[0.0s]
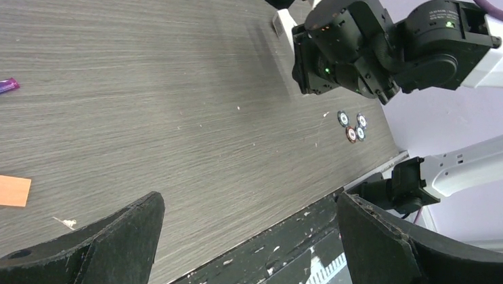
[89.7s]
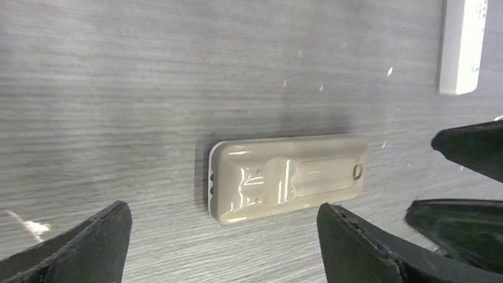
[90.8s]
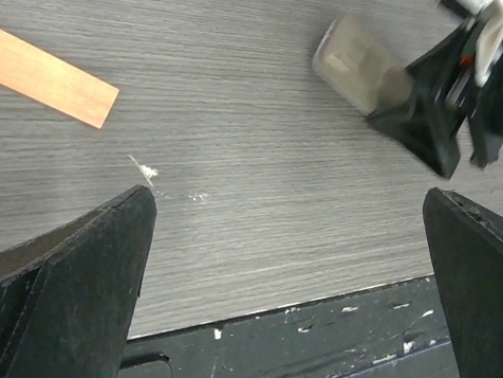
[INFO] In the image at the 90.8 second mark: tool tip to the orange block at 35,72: 6.8 inches.
